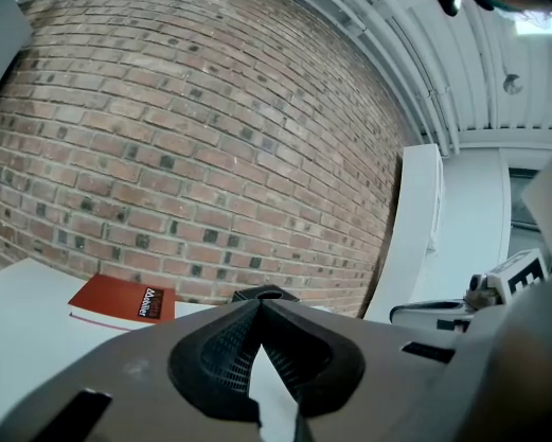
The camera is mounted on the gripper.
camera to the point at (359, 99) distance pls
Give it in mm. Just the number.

778

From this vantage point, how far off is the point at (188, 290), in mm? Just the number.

431

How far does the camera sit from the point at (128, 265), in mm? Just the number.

332

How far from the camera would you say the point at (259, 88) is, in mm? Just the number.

469

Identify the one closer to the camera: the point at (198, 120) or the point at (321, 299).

point at (198, 120)

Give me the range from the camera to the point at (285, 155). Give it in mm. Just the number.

557

